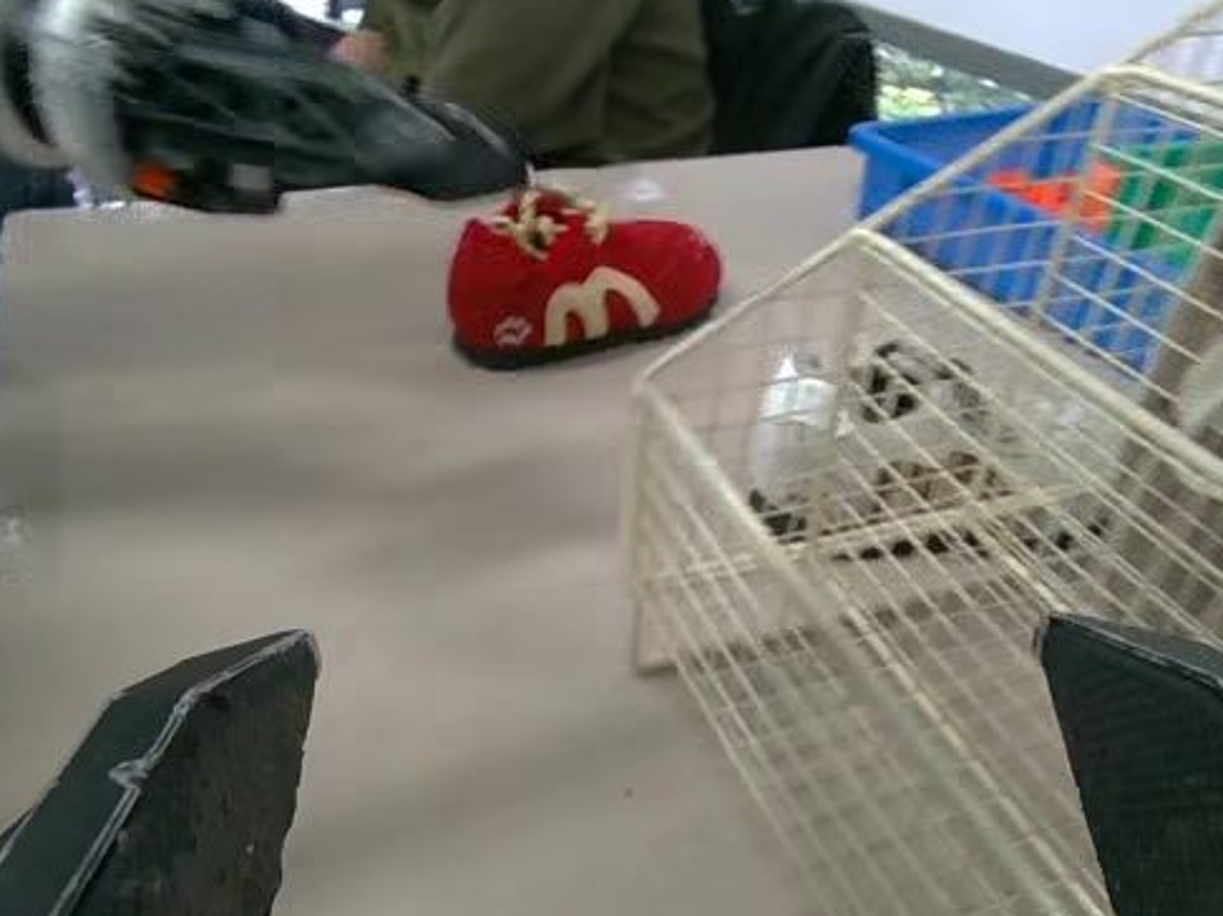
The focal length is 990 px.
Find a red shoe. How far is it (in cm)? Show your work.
Pixel: (554, 283)
Edge pixels: (449, 292), (711, 244)
Apparent size = √((711 - 449)² + (292 - 244)²) = 266 px
Actual size ≈ 13.2 cm
Depth = focal length · actual size / apparent size = 990 · 13.2 / 266 = 49.1 cm
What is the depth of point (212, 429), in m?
0.422
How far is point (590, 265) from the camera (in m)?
0.458
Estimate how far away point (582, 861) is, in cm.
26.5
